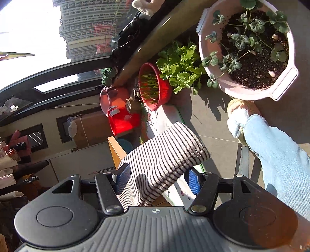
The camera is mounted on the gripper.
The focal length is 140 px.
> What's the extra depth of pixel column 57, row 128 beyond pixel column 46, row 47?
About 4.9 ft further away.
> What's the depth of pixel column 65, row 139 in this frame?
Somewhere near 7.1 ft.
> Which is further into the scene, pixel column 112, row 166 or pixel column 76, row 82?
Pixel column 112, row 166 is farther.
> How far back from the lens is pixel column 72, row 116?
Estimated at 7.2 ft.
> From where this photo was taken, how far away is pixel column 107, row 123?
About 7.1 ft from the camera.
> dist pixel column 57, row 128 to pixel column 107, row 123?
Roughly 3.1 ft in a straight line.
